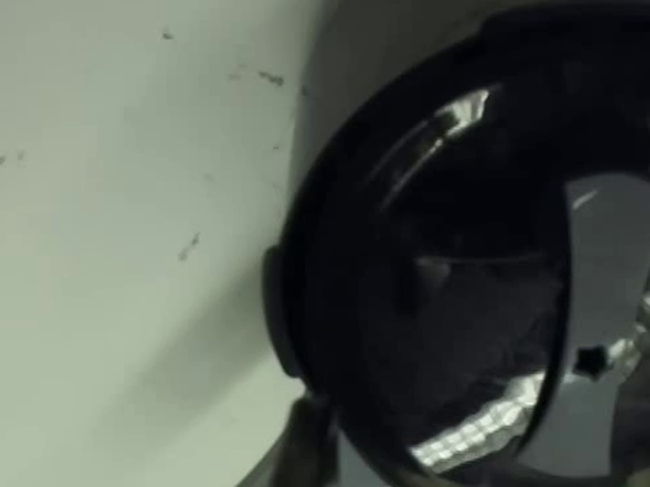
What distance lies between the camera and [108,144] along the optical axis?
0.272 meters

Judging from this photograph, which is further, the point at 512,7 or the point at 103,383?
the point at 103,383

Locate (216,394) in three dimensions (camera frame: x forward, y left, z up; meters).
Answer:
(0.317, 0.035, -0.049)

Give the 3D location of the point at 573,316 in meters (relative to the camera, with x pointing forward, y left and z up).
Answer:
(0.166, -0.043, -0.013)

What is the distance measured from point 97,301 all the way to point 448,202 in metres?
0.164

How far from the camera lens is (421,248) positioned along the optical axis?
16.8cm

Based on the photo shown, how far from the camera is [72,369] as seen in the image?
0.313m

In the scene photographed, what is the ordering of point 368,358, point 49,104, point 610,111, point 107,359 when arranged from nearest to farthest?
point 610,111
point 368,358
point 49,104
point 107,359

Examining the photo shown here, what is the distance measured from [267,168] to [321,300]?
10.5 cm

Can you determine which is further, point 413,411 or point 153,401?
point 153,401

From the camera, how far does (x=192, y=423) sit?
1.063 feet

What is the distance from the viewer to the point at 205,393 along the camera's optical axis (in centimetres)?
31.7

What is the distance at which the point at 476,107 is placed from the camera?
0.516ft

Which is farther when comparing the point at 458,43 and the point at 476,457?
the point at 476,457

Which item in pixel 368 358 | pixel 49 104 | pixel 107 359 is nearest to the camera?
pixel 368 358

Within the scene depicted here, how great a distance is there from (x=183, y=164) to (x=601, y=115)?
14.5cm

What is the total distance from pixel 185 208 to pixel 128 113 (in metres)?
0.031

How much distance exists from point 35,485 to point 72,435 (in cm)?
2.8

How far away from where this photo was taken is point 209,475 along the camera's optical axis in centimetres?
33.6

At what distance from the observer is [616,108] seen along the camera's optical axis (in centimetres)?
15.5

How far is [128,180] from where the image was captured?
278 millimetres

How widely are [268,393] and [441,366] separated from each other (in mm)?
149

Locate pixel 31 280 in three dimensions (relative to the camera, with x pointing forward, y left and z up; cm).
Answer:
(29.6, 8.6, -1.1)
